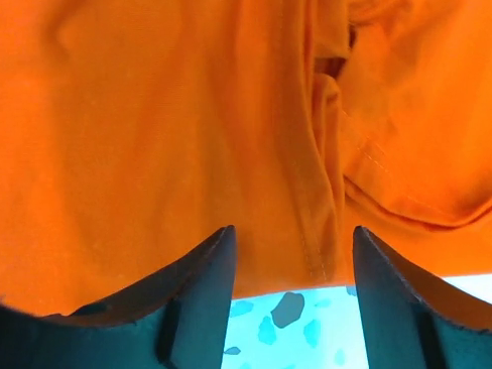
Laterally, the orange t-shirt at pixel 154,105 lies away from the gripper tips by 5.4 cm to the left.
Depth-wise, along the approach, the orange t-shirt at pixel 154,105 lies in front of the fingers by 4.3 cm.
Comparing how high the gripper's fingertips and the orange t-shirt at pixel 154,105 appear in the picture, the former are lower.
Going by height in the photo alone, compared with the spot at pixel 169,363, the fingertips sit higher.
